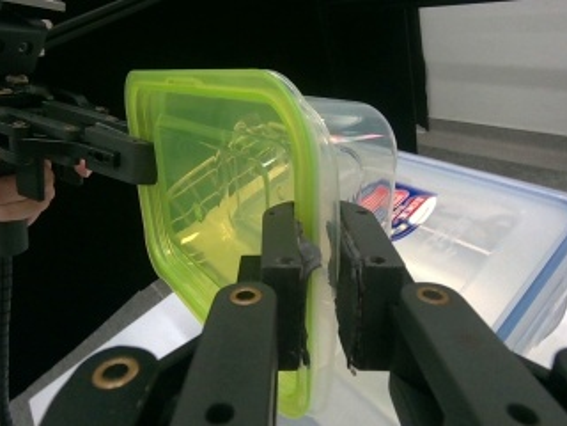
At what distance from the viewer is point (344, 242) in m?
0.090

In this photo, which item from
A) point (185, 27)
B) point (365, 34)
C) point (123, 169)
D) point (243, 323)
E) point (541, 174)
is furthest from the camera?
point (541, 174)

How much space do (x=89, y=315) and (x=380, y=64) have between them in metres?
1.366

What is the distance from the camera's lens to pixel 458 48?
1.742m

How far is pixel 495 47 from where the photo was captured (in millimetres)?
1638

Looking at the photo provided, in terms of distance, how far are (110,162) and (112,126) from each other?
0.032m

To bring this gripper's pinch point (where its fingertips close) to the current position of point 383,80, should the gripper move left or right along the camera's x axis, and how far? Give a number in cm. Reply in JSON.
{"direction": "right", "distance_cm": 37.7}

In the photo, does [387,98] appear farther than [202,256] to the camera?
Yes

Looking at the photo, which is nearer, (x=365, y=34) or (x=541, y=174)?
(x=365, y=34)

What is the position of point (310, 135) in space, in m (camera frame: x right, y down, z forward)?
(0.007, -0.018, 0.093)

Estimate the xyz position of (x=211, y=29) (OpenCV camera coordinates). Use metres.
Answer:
(-0.226, -0.579, 1.211)

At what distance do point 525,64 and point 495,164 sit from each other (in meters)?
0.433

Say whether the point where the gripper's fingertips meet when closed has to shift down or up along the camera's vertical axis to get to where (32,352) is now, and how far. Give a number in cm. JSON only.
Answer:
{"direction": "down", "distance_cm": 43.9}

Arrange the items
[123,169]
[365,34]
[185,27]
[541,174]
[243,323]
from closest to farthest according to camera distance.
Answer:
[243,323] → [123,169] → [185,27] → [365,34] → [541,174]

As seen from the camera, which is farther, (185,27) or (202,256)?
(185,27)

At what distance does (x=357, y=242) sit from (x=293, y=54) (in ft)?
4.808

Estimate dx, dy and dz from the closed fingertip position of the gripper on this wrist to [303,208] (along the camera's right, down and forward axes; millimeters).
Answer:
(-4, -8, -15)

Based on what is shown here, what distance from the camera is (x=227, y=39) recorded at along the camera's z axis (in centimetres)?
125.5

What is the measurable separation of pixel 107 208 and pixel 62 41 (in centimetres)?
47.4

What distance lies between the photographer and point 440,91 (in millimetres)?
1937

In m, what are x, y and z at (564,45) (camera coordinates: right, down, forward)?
(1.084, -0.646, 1.475)

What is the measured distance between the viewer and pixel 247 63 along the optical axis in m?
1.334

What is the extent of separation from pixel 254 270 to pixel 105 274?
1328mm

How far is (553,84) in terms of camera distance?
5.229ft

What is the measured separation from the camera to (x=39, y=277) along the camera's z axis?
114.0cm

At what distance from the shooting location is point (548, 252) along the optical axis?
201 mm

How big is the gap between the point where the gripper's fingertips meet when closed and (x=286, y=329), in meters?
0.040
